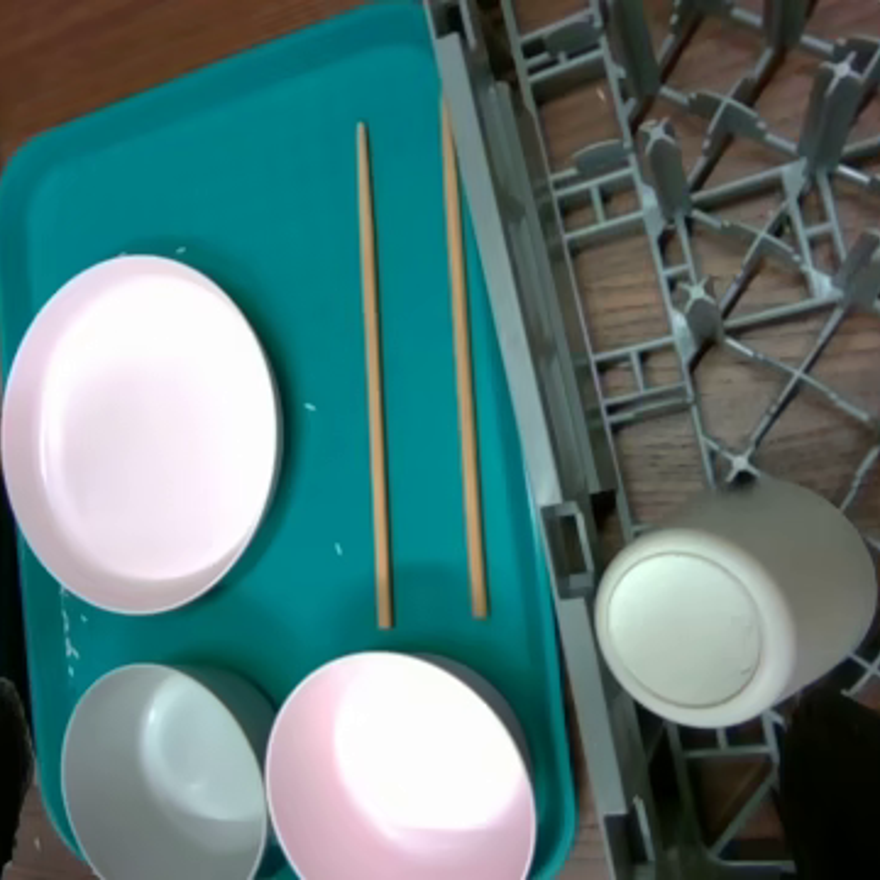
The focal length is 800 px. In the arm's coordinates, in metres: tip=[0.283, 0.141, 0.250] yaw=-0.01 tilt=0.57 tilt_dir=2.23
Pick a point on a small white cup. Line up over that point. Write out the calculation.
Small white cup: at (732, 602)
Going straight down, the gripper lands at: (606, 550)
Gap right in the picture ≈ 0.038 m
Gap up in the picture ≈ -0.008 m
Picture right, in the arm's axes = (cos(yaw), sin(yaw)) = (cos(-0.01), sin(-0.01)) = (1.000, -0.010)
Picture up, in the arm's axes = (-sin(yaw), cos(yaw)) = (0.010, 1.000)
Move = gap right × picture right + gap up × picture up = 0.038 × (1.000, -0.010) + (-0.008) × (0.010, 1.000) = (0.038, -0.008) m
New position = tip + move = (0.283, 0.141) + (0.038, -0.008) = (0.321, 0.133) m
Distance to move = √(0.038² + (-0.008)²) = 0.039 m
Lined up already (within 0.02 m)? 0.039 ≥ 0.02, so no
